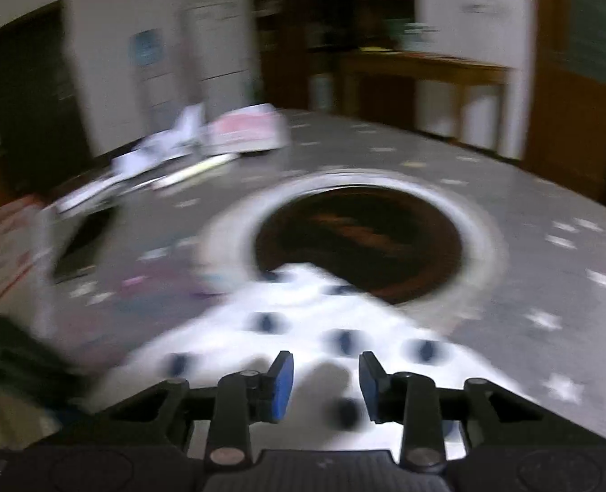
what depth is the pen at <196, 171> at
[inches] A rough figure will do. Just the number.
Answer: 22
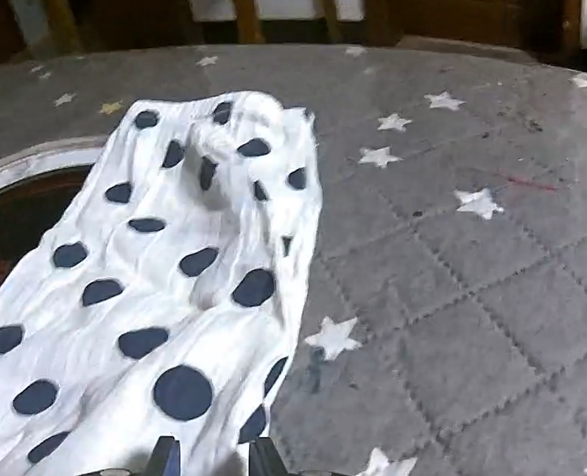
what depth is the point at <526, 473> at
[inches] A rough figure will do. Just the number.
Answer: 7
